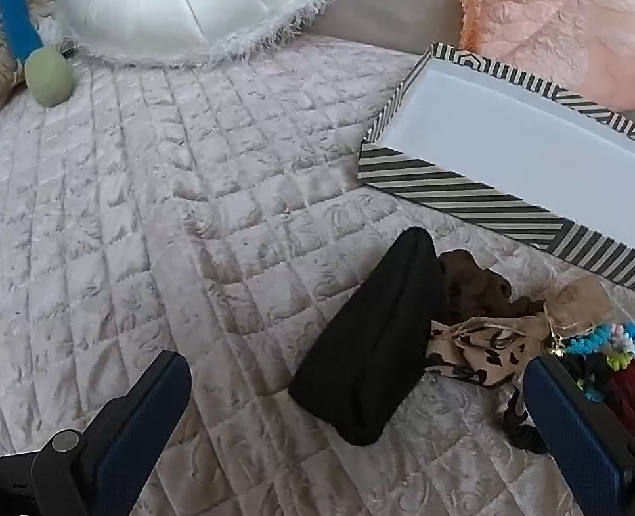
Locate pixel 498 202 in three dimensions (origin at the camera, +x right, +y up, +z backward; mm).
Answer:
(117, 36, -242)

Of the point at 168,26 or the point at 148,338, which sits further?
the point at 168,26

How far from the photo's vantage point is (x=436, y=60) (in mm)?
397

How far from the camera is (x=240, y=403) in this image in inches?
7.24

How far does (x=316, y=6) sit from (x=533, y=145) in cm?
26.8

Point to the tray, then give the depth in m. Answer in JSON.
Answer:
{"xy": [467, 204], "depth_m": 0.257}

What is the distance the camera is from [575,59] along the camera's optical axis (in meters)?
0.39

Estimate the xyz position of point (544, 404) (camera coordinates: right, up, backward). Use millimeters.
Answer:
(57, -38, -87)

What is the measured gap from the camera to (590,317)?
0.18 m

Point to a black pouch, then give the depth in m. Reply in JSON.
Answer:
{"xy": [375, 378], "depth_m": 0.151}

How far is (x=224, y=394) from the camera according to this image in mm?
187

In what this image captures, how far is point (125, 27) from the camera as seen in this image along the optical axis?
35.8cm

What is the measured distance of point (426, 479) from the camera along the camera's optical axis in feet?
0.53

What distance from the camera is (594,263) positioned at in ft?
0.78

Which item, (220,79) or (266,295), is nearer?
(266,295)

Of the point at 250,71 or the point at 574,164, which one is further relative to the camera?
the point at 250,71

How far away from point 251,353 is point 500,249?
0.575 feet

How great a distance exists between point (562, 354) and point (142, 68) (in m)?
0.48

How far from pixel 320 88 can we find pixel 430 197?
0.606 feet
